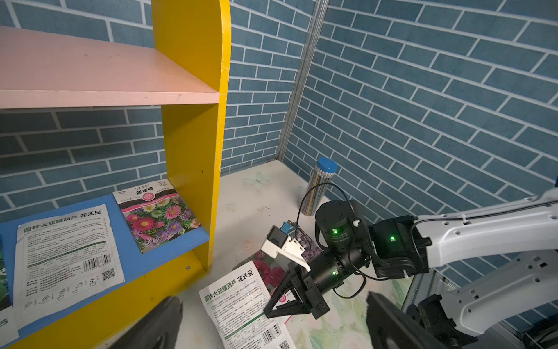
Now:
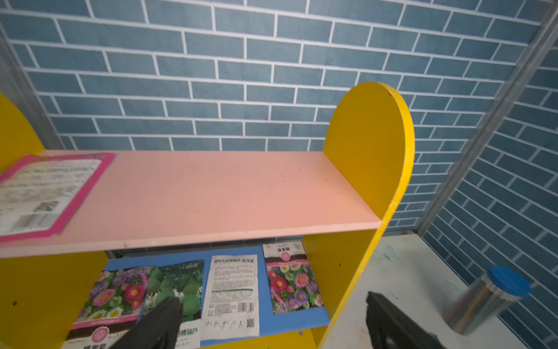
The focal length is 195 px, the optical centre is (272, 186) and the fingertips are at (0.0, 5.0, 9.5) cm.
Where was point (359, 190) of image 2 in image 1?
[195, 72]
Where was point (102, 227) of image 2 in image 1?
out of view
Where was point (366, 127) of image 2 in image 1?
out of view
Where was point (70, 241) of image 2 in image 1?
out of view
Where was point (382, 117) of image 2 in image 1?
out of view
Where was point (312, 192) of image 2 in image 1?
[135, 71]
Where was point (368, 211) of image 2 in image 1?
[204, 86]
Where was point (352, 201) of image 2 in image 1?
[186, 79]
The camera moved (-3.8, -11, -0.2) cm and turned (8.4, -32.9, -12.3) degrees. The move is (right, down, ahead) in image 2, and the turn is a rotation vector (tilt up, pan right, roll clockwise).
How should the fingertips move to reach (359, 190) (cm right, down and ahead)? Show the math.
Same point in image 1: (195, 72)
Lens distortion: small, but non-square pixels can throw off triangulation
Estimated depth ≈ 29.4 cm
Right of the camera ≈ 13.0 cm
Down from the camera ≈ 0.5 cm
From the fingertips = (right, down, depth) - fingertips = (13.0, 0.5, 29.4) - (0.0, 5.0, 9.5) = (13.0, -4.5, 19.9) cm
If I closed now, would that point be between the fingertips? no
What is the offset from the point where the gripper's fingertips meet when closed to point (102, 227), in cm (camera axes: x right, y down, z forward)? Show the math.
Same point in image 1: out of view, so can't triangulate
Estimated depth ≈ 20.6 cm
Right of the camera ≈ -18.0 cm
Down from the camera ≈ 4.0 cm
From the fingertips = (right, down, depth) - fingertips = (-18.0, 4.0, 20.6) - (0.0, 5.0, 9.5) = (-18.0, -1.0, 11.1) cm
If I closed now, would that point be between the fingertips? no
